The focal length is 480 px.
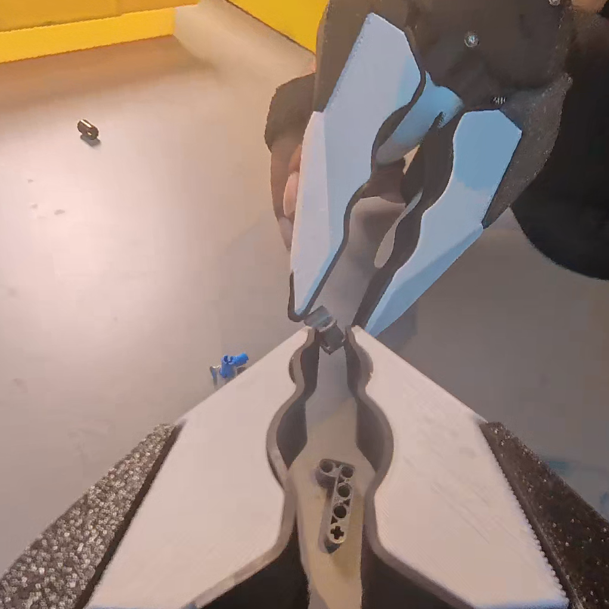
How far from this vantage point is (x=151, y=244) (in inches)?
9.93

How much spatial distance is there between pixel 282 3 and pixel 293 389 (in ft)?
1.31

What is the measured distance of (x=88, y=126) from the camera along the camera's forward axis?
295mm

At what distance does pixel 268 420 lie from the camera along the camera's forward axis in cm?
9.5

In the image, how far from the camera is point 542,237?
30.5cm

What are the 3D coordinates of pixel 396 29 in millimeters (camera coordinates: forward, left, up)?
(176, -32, 88)

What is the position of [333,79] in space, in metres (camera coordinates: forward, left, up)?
(0.167, -0.011, 0.069)

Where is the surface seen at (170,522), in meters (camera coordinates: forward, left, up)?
(0.072, 0.021, -0.035)

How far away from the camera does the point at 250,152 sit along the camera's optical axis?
12.69 inches

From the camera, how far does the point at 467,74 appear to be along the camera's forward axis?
186 millimetres

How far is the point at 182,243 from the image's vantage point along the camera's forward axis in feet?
0.84

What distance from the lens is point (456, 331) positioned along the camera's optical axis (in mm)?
247

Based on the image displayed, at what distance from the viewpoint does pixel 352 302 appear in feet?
0.82
